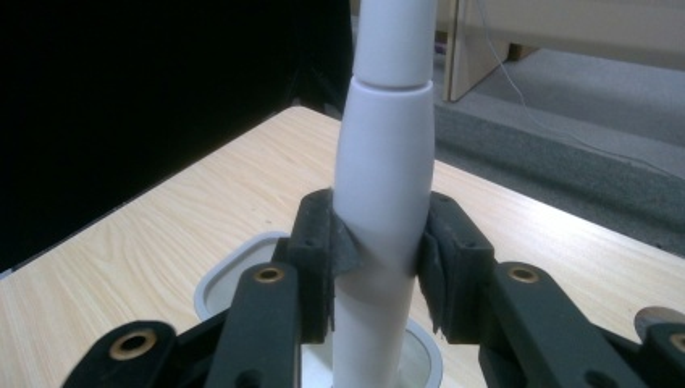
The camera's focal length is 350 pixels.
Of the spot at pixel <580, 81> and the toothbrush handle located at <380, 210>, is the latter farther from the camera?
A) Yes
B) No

B) No

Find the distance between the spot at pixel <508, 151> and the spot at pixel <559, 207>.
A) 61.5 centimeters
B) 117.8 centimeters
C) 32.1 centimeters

C) 32.1 centimeters

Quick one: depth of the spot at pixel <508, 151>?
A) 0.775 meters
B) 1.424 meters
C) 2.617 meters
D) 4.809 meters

B) 1.424 meters

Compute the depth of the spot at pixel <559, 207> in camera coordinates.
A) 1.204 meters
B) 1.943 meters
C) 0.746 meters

A) 1.204 meters

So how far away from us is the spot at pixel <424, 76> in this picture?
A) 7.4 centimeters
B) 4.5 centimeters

A) 7.4 centimeters

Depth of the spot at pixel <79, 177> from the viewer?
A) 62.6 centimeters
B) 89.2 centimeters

A) 62.6 centimeters

